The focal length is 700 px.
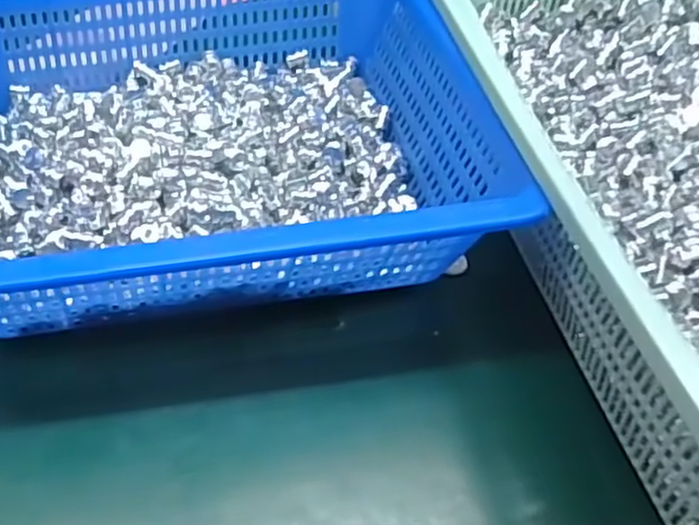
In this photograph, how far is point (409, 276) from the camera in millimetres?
441

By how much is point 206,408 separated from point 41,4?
307 mm

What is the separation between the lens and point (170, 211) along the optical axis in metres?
0.398

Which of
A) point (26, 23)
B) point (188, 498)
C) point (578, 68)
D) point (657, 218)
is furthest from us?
point (578, 68)

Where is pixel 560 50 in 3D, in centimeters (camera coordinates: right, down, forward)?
(14.0, -14.8, 52.2)

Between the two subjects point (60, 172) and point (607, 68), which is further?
point (607, 68)

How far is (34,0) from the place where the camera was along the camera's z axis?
453 millimetres

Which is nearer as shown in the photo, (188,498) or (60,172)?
(188,498)

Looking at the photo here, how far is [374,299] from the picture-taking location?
0.462 m

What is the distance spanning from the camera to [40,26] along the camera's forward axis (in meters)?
0.465

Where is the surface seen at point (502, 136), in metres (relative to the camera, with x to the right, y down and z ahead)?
(0.080, -0.071, 0.413)

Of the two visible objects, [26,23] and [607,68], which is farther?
[607,68]

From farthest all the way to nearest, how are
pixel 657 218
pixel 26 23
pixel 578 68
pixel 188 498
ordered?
1. pixel 578 68
2. pixel 26 23
3. pixel 657 218
4. pixel 188 498

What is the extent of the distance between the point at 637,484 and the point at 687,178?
0.170 meters

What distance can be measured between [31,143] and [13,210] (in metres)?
0.051

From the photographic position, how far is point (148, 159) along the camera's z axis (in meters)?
0.404

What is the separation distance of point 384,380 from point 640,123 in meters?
0.230

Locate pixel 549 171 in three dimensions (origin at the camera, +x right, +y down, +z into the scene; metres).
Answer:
(0.094, -0.046, 0.375)

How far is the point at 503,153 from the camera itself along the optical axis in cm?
41.5

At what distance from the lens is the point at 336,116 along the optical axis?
19.43 inches

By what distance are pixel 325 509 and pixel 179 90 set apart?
29.2cm

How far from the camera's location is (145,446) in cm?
37.3

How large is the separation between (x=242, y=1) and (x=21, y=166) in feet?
0.695
